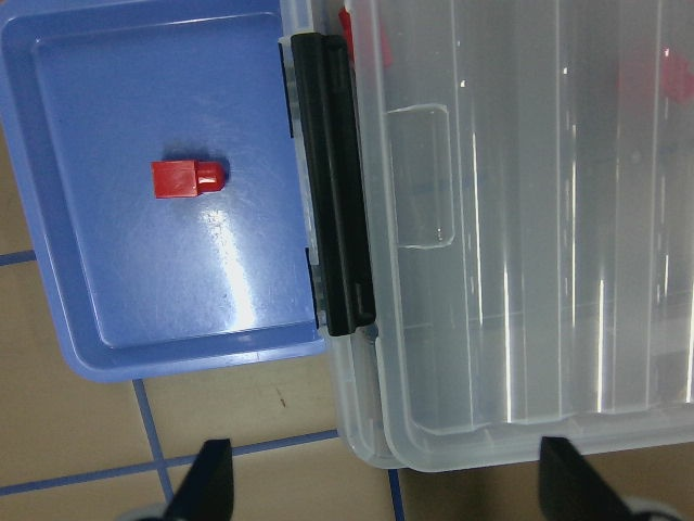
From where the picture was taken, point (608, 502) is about 11.0 centimeters away.
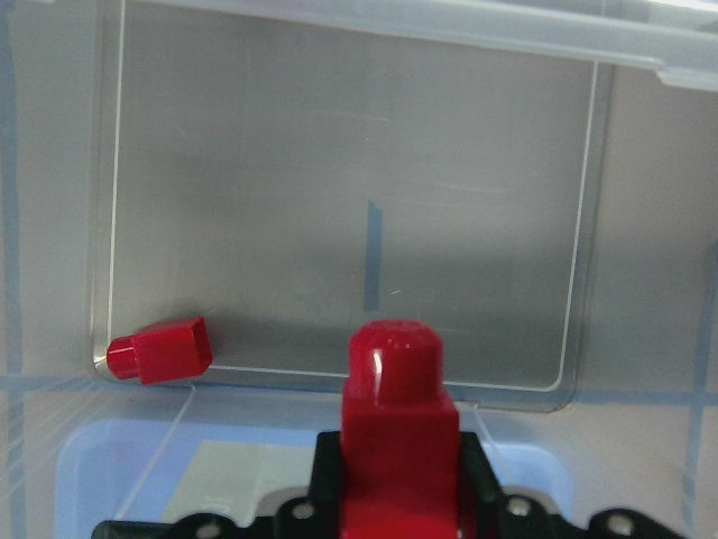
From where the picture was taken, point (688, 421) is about 37.0 centimeters away.
